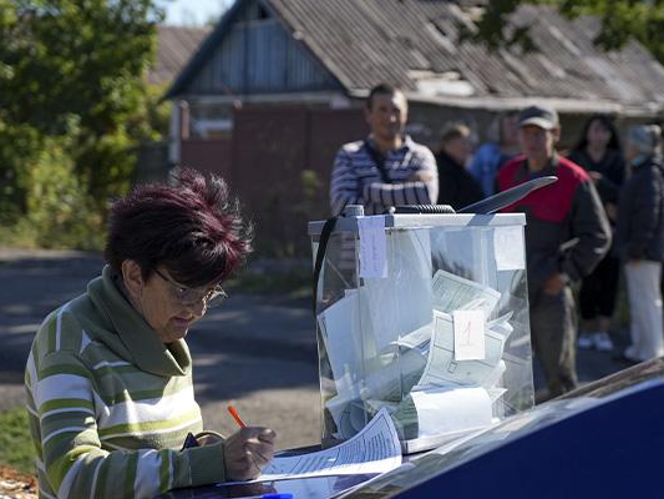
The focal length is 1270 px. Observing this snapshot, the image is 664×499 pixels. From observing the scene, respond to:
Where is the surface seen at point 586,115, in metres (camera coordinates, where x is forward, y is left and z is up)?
(21.98, -4.41, 2.32)

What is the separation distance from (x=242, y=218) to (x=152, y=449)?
0.60 meters

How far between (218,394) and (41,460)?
5472 millimetres

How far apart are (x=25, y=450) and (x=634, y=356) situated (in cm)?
516

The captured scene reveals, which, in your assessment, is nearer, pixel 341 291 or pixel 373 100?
pixel 341 291

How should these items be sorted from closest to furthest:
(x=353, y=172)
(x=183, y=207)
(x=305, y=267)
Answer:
1. (x=183, y=207)
2. (x=353, y=172)
3. (x=305, y=267)

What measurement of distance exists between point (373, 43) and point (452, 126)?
14.4 m

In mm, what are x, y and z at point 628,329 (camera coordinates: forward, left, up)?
(11803, -2760, -748)

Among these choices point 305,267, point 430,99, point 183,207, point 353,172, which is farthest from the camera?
point 430,99

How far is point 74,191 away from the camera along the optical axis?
23188mm

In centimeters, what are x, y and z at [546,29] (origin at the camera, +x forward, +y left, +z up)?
(2717, -459, 471)

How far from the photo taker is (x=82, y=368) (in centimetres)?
289

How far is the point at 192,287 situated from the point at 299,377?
6285 mm

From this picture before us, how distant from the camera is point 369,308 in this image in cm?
326

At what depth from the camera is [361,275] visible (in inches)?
127

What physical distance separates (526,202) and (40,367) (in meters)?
4.49

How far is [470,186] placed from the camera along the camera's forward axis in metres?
8.57

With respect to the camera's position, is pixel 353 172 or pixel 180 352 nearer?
pixel 180 352

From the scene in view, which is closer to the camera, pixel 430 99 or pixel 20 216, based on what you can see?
pixel 430 99

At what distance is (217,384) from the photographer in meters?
8.78

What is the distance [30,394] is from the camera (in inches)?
119

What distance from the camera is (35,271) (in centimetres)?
1637

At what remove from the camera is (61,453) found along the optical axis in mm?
2809
